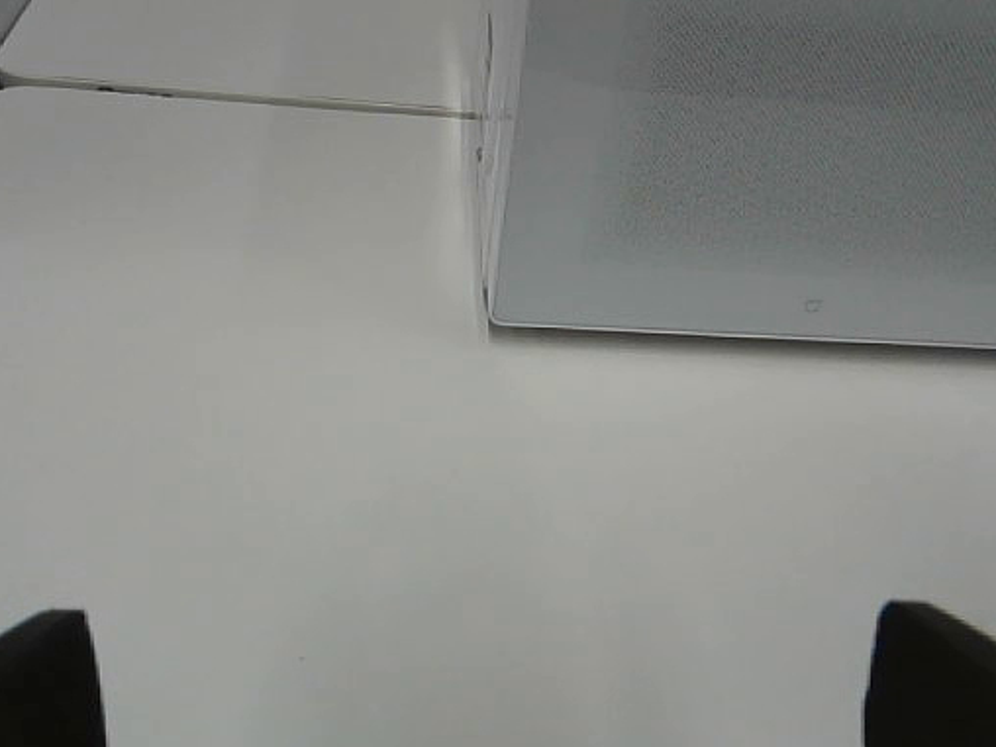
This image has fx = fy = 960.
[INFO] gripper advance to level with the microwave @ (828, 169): 33 centimetres
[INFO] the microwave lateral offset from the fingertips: right by 15 centimetres
